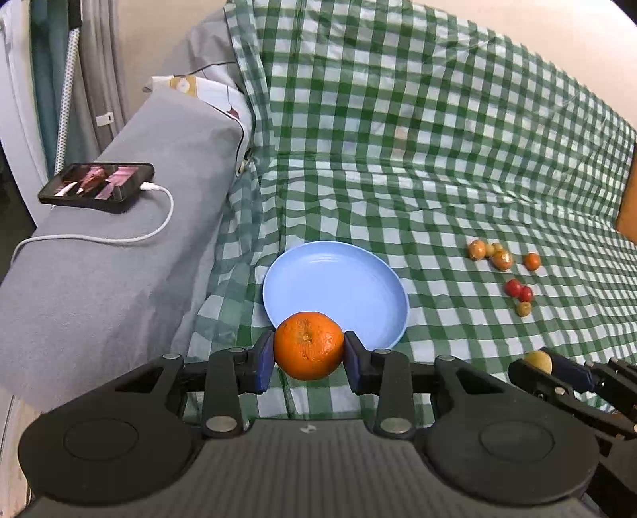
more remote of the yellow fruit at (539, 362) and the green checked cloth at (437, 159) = the green checked cloth
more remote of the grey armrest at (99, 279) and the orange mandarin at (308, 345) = the grey armrest
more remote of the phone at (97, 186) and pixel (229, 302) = pixel (229, 302)
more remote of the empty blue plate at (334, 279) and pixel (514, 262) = pixel (514, 262)
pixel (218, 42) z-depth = 47.1 cm
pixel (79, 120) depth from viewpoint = 52.5 cm
